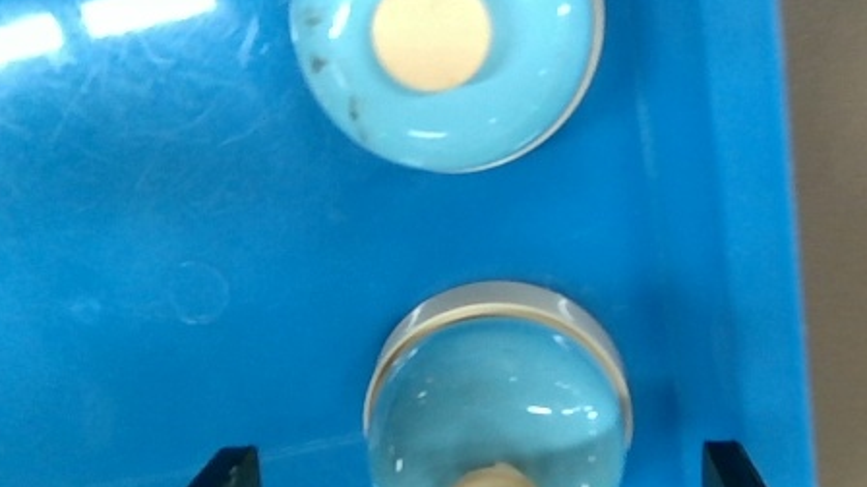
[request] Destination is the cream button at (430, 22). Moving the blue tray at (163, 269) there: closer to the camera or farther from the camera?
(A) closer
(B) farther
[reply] (A)
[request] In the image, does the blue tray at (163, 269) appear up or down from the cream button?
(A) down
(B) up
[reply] (A)
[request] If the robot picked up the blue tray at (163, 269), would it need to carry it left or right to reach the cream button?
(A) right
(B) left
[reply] (A)
